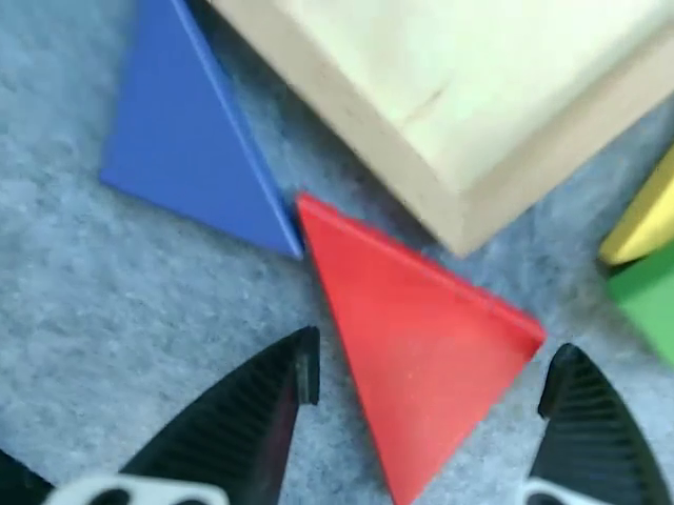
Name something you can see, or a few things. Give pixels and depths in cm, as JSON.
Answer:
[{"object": "red triangle", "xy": [421, 317], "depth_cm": 10.9}, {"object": "tray", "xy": [358, 138], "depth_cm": 9.9}]

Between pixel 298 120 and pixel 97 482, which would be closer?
pixel 97 482

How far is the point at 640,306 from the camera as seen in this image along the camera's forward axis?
3.98 inches

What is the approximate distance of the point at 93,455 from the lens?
13.7cm

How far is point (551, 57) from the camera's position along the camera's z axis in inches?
3.70

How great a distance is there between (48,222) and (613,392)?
12.8 cm

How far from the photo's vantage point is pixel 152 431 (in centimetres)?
13.4

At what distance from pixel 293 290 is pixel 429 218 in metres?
0.038

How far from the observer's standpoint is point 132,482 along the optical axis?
2.81 inches

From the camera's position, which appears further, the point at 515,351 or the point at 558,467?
the point at 515,351

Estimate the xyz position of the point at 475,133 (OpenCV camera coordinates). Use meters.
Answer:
(0.026, -0.025, 0.098)

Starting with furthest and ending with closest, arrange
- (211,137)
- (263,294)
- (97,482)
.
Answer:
(263,294), (211,137), (97,482)

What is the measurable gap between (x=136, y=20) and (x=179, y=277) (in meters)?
0.056

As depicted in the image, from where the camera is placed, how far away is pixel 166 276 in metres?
0.116

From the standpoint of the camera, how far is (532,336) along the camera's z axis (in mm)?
111

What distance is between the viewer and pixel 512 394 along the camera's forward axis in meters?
0.126

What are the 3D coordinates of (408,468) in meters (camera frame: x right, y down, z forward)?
(0.015, 0.056, 0.125)

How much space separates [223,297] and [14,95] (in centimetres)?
6.2
